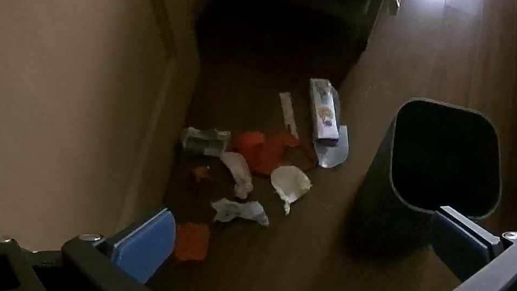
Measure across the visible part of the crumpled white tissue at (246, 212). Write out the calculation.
True span ≈ 12.4 cm
Opposite edges: (213, 209), (265, 214)
Span in the image = sqrt((265 - 213)^2 + (214 - 209)^2) = 52 px
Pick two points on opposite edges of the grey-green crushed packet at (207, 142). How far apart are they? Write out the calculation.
True span ≈ 12.4 cm
Opposite edges: (180, 140), (229, 144)
Span in the image = sqrt((229 - 180)^2 + (144 - 140)^2) = 49 px
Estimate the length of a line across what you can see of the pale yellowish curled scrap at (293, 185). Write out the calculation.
True span ≈ 8.8 cm
Opposite edges: (276, 193), (309, 178)
Span in the image = sqrt((309 - 276)^2 + (193 - 178)^2) = 36 px
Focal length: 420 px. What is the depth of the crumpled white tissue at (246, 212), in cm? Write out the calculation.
Depth = focal length * true span / span in the image = 420 * 12.4 / 52 = 100.2 cm
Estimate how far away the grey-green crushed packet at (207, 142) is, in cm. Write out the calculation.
Depth = focal length * true span / span in the image = 420 * 12.4 / 49 = 106.3 cm
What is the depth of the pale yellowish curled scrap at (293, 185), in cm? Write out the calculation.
Depth = focal length * true span / span in the image = 420 * 8.8 / 36 = 102.7 cm
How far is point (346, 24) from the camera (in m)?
1.206
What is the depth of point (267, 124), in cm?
106.7
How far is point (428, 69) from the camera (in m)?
1.193
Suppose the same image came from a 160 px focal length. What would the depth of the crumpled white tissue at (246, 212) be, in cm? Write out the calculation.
Depth = focal length * true span / span in the image = 160 * 12.4 / 52 = 38.2 cm
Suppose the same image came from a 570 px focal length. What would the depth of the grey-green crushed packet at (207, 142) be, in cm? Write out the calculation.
Depth = focal length * true span / span in the image = 570 * 12.4 / 49 = 144.2 cm
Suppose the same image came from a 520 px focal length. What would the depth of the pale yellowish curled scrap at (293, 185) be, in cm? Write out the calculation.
Depth = focal length * true span / span in the image = 520 * 8.8 / 36 = 127.1 cm
